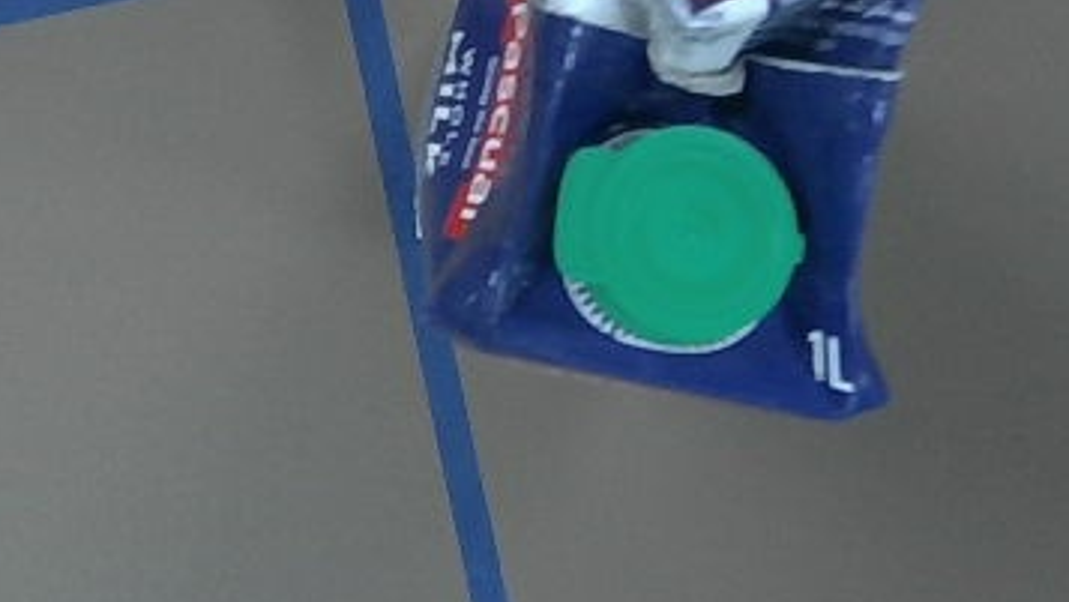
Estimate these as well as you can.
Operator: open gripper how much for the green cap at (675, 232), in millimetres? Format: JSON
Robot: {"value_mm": 36}
